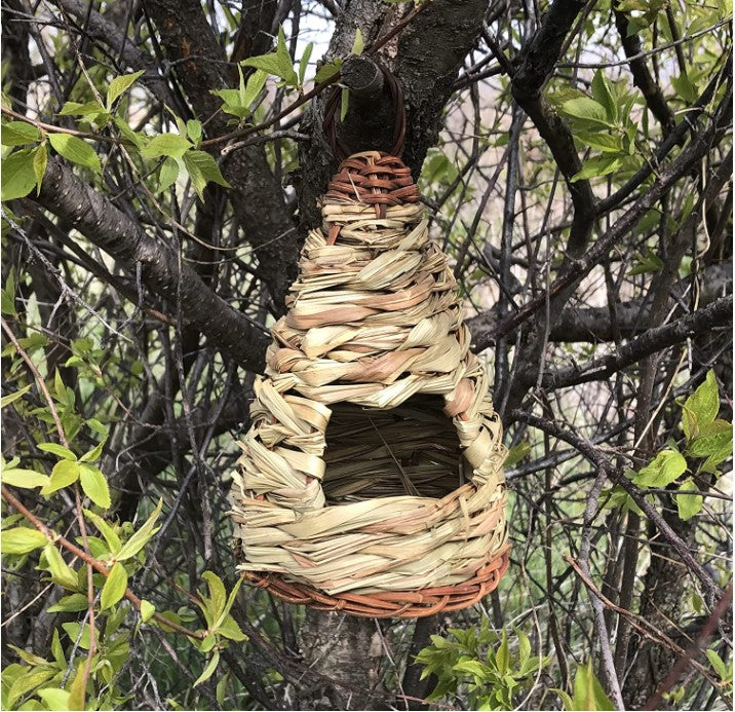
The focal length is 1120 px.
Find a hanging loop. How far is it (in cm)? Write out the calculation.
Location: (397, 114)
Edge pixels: (325, 134), (402, 102)
Apparent size = √((402 − 325)² + (134 − 102)²) = 83 px
Physical size ≈ 4.5 cm
Distance from the camera = focal length × physical size ÷ apparent size = 1120 × 4.5 ÷ 83 = 60.7 cm
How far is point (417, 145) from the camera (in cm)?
66.8
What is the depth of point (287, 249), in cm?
81.4
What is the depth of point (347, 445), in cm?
76.9
